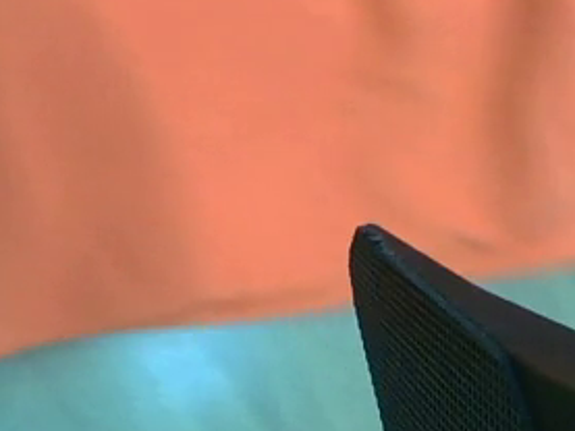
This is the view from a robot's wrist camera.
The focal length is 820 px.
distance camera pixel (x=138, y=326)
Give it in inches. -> 9.9 inches
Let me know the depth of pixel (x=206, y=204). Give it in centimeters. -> 25.4 centimeters
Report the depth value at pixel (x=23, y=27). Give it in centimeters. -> 23.1 centimeters
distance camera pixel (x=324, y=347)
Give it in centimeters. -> 27.2 centimeters
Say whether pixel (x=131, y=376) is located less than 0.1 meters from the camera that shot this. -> nope
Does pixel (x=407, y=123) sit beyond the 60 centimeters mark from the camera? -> nope
